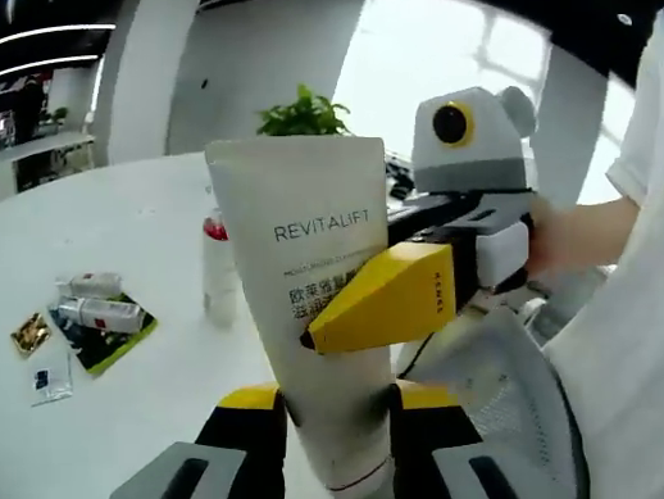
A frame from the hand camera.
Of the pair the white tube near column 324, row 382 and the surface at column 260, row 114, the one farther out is the surface at column 260, row 114.
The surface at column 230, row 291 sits 295mm from the camera.
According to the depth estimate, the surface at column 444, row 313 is 79mm from the camera.
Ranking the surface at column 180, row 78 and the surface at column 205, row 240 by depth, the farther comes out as the surface at column 180, row 78.
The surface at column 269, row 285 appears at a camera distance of 72mm.
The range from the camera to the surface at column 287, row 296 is 74mm.
